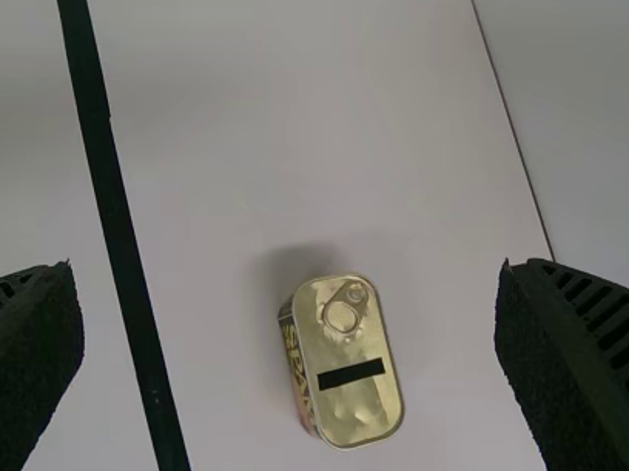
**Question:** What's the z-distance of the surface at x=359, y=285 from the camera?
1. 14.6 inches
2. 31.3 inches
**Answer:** 1

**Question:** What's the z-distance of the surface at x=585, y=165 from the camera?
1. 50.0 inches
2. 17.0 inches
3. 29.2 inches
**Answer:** 2

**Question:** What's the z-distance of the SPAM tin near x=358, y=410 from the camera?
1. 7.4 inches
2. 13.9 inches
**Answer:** 2

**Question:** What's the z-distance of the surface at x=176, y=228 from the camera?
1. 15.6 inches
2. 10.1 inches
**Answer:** 1

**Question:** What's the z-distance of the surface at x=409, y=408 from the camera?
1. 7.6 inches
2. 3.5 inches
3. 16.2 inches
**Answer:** 3

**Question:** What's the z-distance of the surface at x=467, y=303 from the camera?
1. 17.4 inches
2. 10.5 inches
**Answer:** 1

